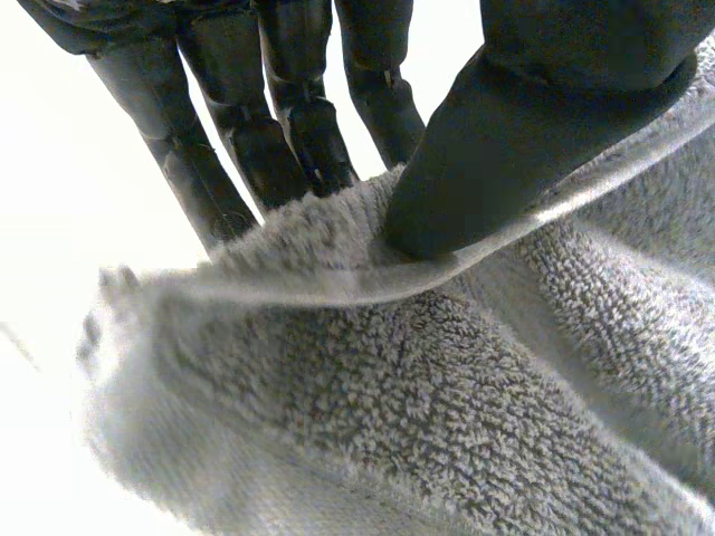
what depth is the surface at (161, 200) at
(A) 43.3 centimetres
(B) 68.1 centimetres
B
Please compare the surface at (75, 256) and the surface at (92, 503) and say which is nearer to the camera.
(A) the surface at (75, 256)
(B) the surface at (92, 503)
B
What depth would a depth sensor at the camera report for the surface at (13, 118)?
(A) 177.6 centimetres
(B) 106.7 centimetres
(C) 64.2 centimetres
C
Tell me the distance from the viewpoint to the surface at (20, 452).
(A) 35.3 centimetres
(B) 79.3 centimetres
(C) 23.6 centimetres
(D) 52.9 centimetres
D
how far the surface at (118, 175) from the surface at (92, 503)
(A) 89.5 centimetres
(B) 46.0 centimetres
B
